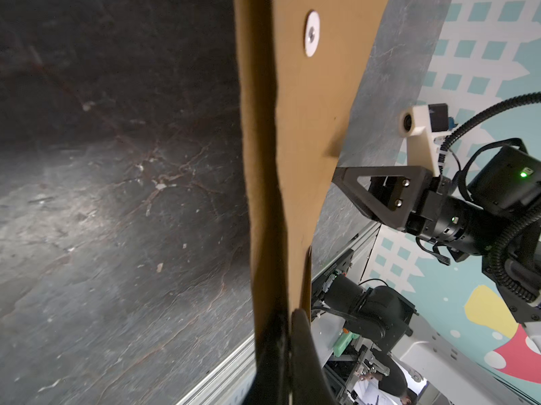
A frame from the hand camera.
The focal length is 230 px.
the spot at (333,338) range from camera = 75.6 cm
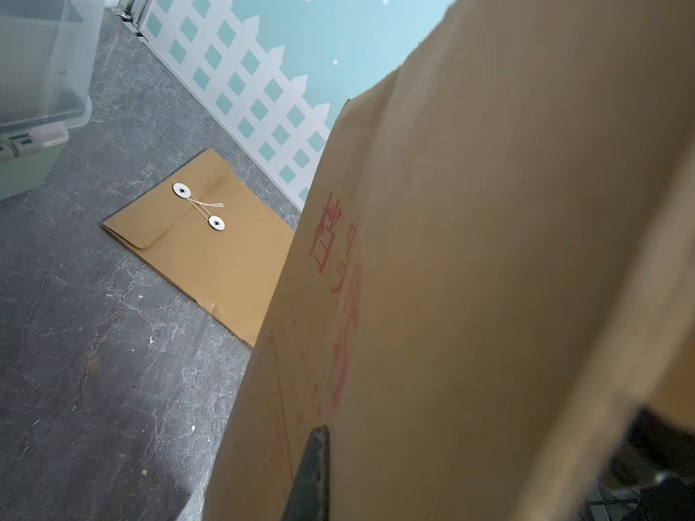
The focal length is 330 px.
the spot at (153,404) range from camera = 31.6 cm
